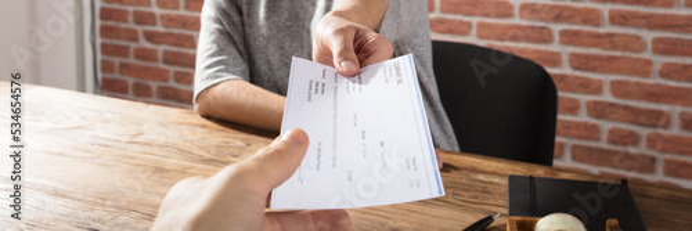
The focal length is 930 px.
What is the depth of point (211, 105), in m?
1.339
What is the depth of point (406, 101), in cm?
94.8
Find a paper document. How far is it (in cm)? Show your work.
Location: (359, 137)
Opposite edges: (291, 67), (418, 199)
Size in pixels = √((418 − 291)² + (199 − 67)²) = 183 px
Real size ≈ 18.0 cm
Depth = focal length × real size / size in pixels = 930 × 18.0 / 183 = 91.5 cm
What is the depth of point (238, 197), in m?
0.822
